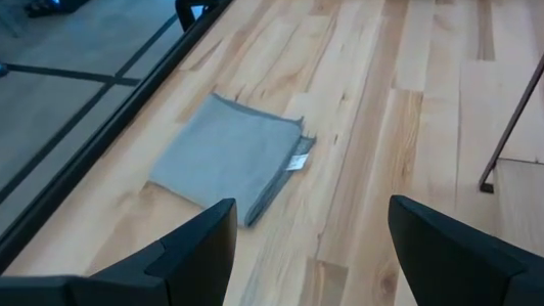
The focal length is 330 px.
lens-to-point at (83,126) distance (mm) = 2006
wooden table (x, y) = (411,141)
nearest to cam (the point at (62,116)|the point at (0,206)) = point at (0,206)
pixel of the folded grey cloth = (231,156)
